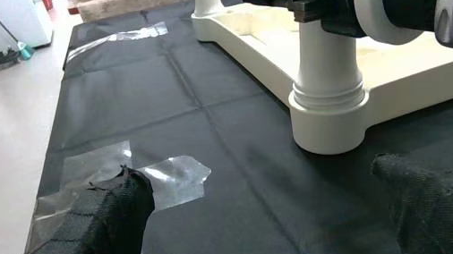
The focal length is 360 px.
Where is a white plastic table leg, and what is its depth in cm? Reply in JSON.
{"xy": [329, 59], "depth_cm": 23.5}
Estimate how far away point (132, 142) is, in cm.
32.9
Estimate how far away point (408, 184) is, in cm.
8.6
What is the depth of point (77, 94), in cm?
44.2
